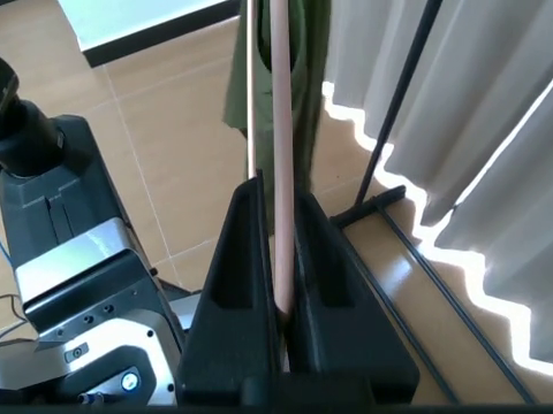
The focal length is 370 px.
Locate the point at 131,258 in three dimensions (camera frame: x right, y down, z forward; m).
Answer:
(-0.174, 0.063, 0.438)

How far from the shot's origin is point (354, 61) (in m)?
1.311

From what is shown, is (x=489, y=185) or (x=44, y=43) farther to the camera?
(x=44, y=43)

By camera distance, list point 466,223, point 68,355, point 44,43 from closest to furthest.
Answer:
point 68,355 → point 466,223 → point 44,43

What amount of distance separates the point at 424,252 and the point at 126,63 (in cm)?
163.8

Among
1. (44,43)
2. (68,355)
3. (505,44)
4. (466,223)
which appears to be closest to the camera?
(68,355)

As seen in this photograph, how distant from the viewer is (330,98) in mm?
1527

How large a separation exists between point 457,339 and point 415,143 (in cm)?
57.0

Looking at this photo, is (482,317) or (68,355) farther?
(482,317)

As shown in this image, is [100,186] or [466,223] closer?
[100,186]

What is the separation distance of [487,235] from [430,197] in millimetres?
209

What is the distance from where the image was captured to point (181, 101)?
1661 mm

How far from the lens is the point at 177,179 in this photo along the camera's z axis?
144.7 centimetres

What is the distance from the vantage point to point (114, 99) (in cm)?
172.4

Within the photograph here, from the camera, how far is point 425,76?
98.1 centimetres

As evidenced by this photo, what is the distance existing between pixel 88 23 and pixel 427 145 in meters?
1.682

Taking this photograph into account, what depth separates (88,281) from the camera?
421 millimetres

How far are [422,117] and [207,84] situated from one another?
100.8 centimetres

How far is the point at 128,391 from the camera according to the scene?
369 mm

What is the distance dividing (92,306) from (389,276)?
0.942 meters

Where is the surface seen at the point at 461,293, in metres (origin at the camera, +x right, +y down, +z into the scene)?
(0.538, 0.255, 1.129)

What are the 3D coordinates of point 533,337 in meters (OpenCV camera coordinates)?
(0.674, 0.344, 1.026)

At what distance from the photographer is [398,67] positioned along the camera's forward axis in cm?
110.3
